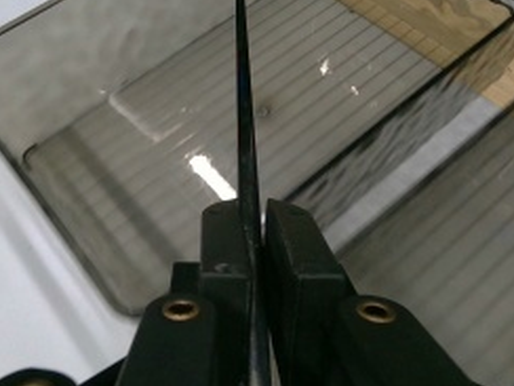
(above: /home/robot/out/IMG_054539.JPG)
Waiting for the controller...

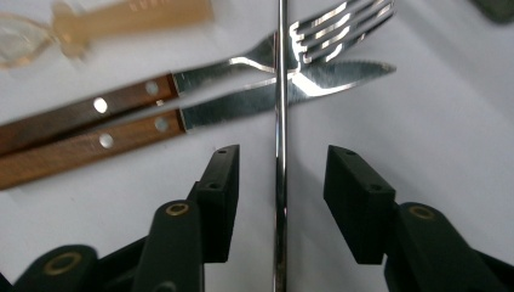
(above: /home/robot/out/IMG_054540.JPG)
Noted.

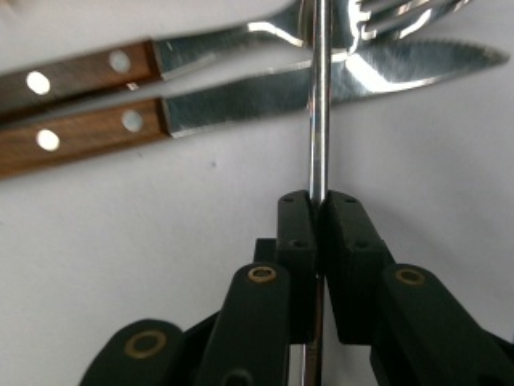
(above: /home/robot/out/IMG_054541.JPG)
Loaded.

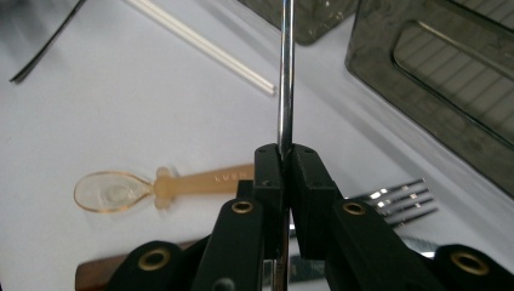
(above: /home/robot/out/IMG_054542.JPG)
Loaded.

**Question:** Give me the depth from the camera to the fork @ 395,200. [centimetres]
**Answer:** 15.1

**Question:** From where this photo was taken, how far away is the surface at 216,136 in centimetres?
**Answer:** 19.0

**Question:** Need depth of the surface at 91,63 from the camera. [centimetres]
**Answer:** 24.7

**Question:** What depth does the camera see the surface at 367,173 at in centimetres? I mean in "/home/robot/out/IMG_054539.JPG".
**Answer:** 21.7

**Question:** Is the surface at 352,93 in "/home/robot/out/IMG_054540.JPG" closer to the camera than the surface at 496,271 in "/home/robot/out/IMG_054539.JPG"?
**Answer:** yes

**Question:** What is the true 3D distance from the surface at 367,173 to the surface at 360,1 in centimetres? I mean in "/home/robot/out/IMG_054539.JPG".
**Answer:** 15.9

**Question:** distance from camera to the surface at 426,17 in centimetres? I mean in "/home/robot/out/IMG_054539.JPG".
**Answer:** 30.5

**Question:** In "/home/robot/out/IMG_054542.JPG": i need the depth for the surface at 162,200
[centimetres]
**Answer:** 16.9

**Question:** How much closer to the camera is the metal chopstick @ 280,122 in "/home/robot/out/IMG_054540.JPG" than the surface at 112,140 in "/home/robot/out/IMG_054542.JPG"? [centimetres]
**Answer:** 7.3

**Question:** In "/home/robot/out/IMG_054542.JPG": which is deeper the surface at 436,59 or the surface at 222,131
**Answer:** surface at 222,131

